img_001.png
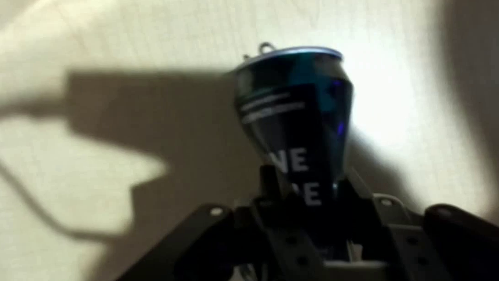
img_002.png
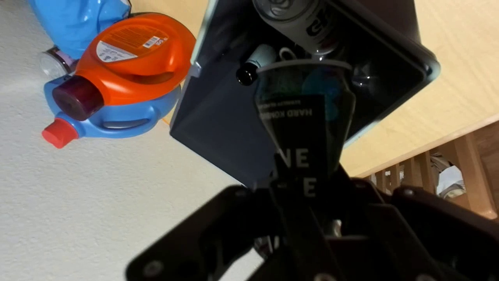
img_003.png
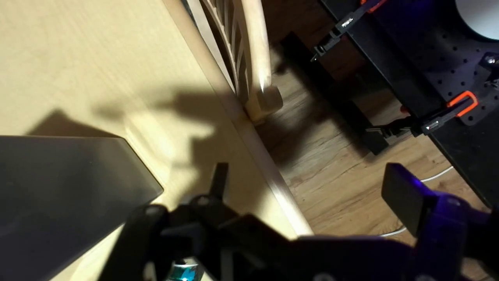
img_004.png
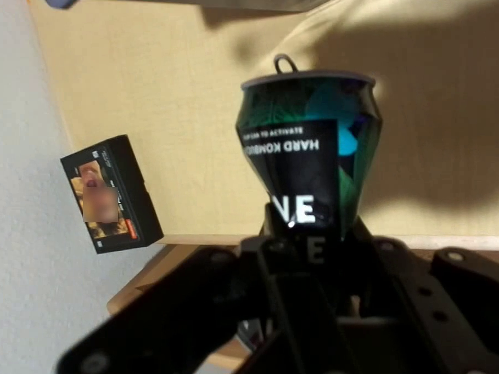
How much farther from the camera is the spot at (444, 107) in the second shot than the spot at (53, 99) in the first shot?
13.2 in.
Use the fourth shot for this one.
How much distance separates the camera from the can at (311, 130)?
5.1 in.
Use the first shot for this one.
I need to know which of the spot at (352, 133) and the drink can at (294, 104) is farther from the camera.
The spot at (352, 133).
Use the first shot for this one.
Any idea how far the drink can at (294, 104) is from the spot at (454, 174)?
5.8 in.
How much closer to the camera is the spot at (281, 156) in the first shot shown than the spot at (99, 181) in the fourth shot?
22.2 in.
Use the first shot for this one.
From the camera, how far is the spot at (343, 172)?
5.7 in.
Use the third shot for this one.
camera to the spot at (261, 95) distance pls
14.7 in.
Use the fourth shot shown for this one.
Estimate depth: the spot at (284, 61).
20.5 in.
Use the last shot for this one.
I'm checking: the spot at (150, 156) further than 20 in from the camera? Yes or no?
Yes.
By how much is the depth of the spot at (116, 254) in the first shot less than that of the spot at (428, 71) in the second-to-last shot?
9.1 in.
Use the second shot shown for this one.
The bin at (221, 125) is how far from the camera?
13.9 in.
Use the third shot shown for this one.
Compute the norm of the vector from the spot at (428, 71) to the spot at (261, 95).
11.2 in.
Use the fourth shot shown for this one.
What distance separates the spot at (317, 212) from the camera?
5.4 in.
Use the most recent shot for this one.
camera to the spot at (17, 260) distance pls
27.7 in.
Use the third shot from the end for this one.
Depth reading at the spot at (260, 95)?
5.8 in.
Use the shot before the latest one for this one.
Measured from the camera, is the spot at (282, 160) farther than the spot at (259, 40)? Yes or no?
Yes.
